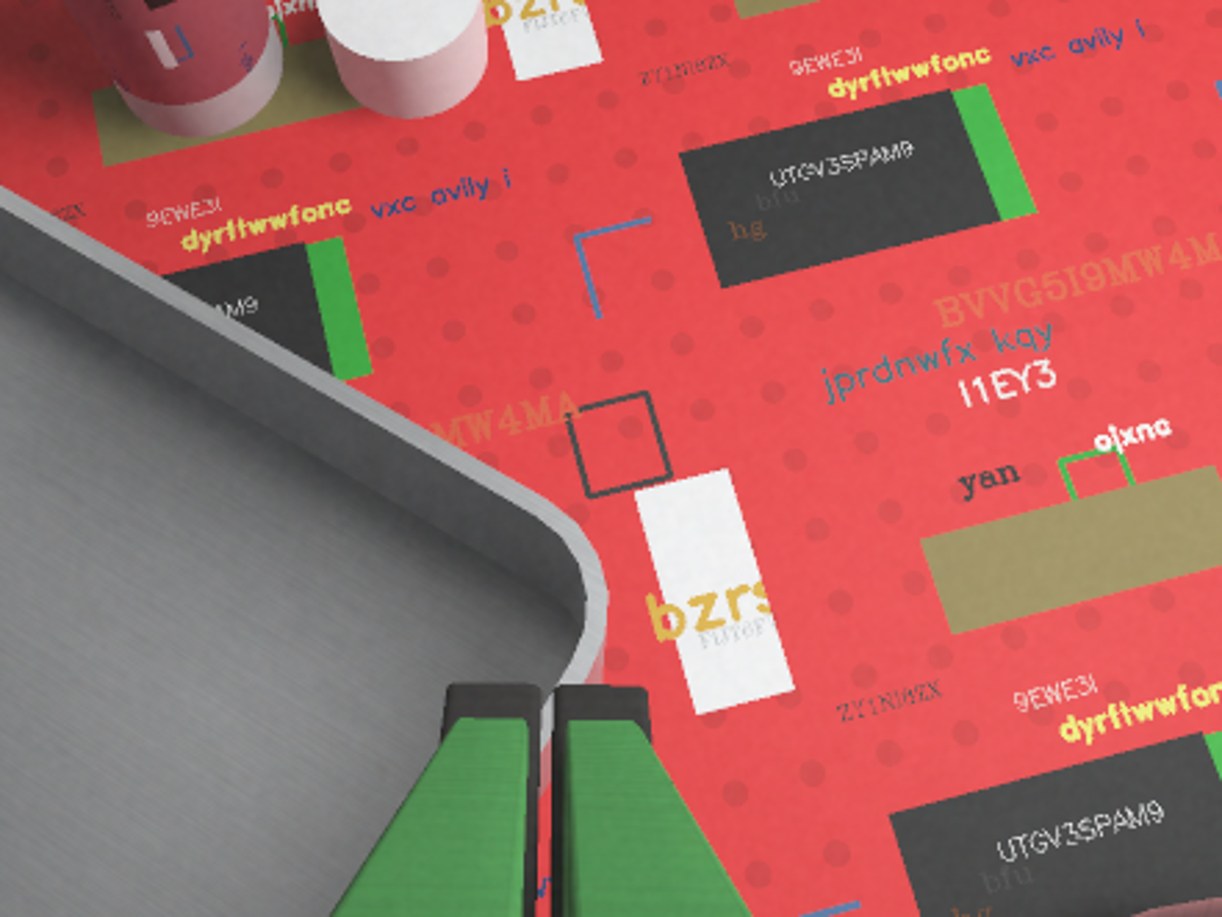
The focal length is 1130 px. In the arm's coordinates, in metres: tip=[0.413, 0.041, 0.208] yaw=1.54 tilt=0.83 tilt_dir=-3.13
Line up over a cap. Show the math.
Cap: pixel (405, 18)
Spot straight below the gripper: (573, 793)
Gap right in the image: about -0.048 m
Gap up in the image: about 0.205 m
Image right, in the arm's axes = (cos(yaw), sin(yaw)) = (cos(1.54), sin(1.54)) = (0.031, 1.000)
Image up, in the arm's axes = (-sin(yaw), cos(yaw)) = (-1.000, 0.031)
Move = gap right * image right + gap up * image up = -0.048 * (0.031, 1.000) + 0.205 * (-1.000, 0.031) = (-0.206, -0.042) m
Target = tip + move = (0.413, 0.041) + (-0.206, -0.042) = (0.207, -0.001) m
Distance to move = sqrt((-0.206)^2 + (-0.042)^2) = 0.210 m
Lined up before moving (within 0.02 m)? 0.210 >= 0.02, so no
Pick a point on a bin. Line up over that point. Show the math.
Bin: pixel (51, 682)
Spot straight below the gripper: (573, 793)
Gap right in the image: about -0.133 m
Gap up in the image: about 0.025 m
Image right, in the arm's axes = (cos(yaw), sin(yaw)) = (cos(1.54), sin(1.54)) = (0.031, 1.000)
Image up, in the arm's axes = (-sin(yaw), cos(yaw)) = (-1.000, 0.031)
Move = gap right * image right + gap up * image up = -0.133 * (0.031, 1.000) + 0.025 * (-1.000, 0.031) = (-0.029, -0.132) m
Target = tip + move = (0.413, 0.041) + (-0.029, -0.132) = (0.384, -0.091) m
Distance to move = sqrt((-0.029)^2 + (-0.132)^2) = 0.135 m
Lined up before moving (within 0.02 m)? 0.135 >= 0.02, so no
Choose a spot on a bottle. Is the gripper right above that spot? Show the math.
Bottle: pixel (162, 1)
Spot straight below the gripper: (573, 793)
Gap right in the image: about -0.103 m
Gap up in the image: about 0.187 m
Image right, in the arm's axes = (cos(yaw), sin(yaw)) = (cos(1.54), sin(1.54)) = (0.031, 1.000)
Image up, in the arm's axes = (-sin(yaw), cos(yaw)) = (-1.000, 0.031)
Move = gap right * image right + gap up * image up = -0.103 * (0.031, 1.000) + 0.187 * (-1.000, 0.031) = (-0.190, -0.097) m
Target = tip + move = (0.413, 0.041) + (-0.190, -0.097) = (0.223, -0.056) m
Distance to move = sqrt((-0.190)^2 + (-0.097)^2) = 0.213 m
Lined up (within 0.02 m)? 0.213 >= 0.02, so no
